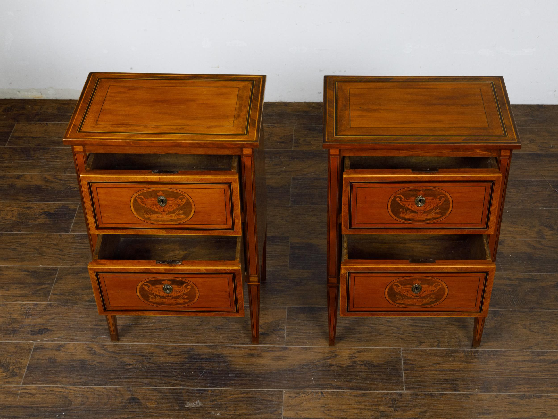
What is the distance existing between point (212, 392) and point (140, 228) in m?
0.50

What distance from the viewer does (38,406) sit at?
5.57 feet

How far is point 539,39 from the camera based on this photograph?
2.60m

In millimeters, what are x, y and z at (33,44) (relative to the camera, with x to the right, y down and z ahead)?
(-1042, -697, 2709)

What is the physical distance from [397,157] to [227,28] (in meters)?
1.20

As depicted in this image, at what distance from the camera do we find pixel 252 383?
1753 mm

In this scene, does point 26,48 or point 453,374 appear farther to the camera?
point 26,48

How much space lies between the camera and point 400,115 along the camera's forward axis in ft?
5.11

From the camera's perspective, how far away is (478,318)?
1769 mm

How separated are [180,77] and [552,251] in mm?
1328

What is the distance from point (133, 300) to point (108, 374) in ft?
0.85

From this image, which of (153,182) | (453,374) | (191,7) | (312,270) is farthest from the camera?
(191,7)

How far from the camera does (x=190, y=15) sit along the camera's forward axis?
2.58m

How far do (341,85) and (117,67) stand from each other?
1.43m

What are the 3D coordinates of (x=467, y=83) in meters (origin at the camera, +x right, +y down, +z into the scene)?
(0.49, -0.33, 1.66)

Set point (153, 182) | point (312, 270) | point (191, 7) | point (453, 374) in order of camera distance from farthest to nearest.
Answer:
point (191, 7)
point (312, 270)
point (453, 374)
point (153, 182)

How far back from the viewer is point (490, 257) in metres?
1.60

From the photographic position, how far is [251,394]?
1.73 metres

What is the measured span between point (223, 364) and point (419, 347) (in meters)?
0.56

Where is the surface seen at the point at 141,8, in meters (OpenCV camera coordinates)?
(-0.55, -0.81, 2.57)

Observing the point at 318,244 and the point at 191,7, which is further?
the point at 191,7

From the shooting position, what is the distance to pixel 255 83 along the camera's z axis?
1.65 m

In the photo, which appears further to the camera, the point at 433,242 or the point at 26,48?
the point at 26,48
